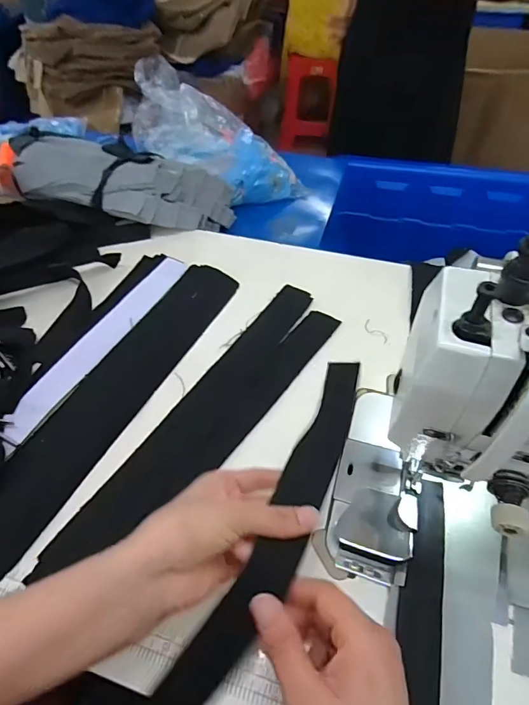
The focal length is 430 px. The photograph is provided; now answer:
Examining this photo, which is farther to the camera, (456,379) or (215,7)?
(215,7)

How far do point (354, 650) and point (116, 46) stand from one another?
214.3cm

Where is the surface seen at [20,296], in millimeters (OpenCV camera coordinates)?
(-317, -73, 554)

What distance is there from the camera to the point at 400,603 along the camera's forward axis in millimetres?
321

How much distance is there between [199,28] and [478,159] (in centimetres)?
138.0

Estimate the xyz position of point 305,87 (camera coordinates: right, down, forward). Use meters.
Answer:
(0.197, -1.275, 2.051)

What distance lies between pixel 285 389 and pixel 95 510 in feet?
0.703

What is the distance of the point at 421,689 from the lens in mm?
285

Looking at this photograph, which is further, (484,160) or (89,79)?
(89,79)

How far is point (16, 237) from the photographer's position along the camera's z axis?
613 millimetres

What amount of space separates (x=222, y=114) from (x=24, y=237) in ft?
1.311

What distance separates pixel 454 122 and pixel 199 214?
2.849ft

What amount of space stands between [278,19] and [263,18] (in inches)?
3.68

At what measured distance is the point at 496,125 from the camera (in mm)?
1466

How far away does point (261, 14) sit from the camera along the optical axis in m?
2.241

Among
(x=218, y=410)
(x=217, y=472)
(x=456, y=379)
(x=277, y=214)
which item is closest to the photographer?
(x=456, y=379)

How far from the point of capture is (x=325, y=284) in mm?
562

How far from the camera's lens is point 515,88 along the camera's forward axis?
1381 mm

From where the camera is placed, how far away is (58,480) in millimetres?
390

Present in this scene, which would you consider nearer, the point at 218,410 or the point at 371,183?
the point at 218,410

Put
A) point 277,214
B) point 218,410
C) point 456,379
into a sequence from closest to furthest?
point 456,379 < point 218,410 < point 277,214

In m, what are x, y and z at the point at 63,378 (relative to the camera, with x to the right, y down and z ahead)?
(-0.219, 0.028, 0.464)

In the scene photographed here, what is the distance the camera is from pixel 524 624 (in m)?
0.316
